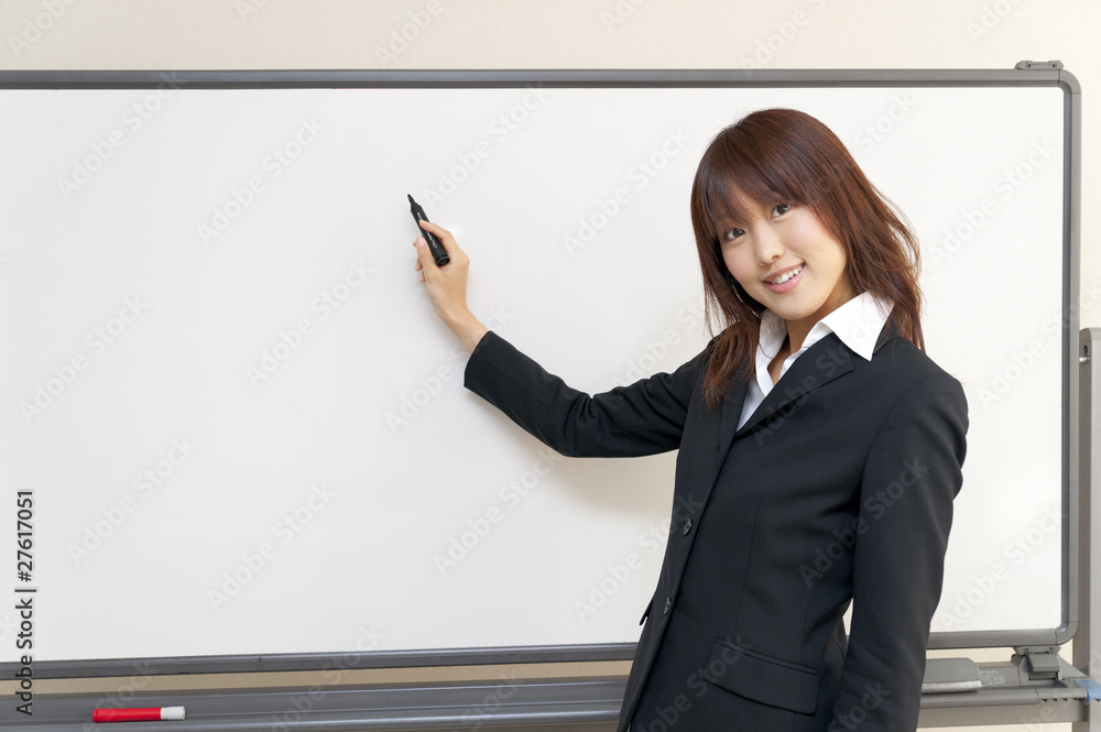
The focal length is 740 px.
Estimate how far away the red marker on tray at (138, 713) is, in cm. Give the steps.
Endpoints: (92, 716), (185, 713)
Actual span ≈ 13.6 cm
Span in the image = √((185 − 92)² + (716 − 713)²) = 93 px
Depth = focal length × actual span ÷ span in the image = 740 × 13.6 ÷ 93 = 108.2 cm
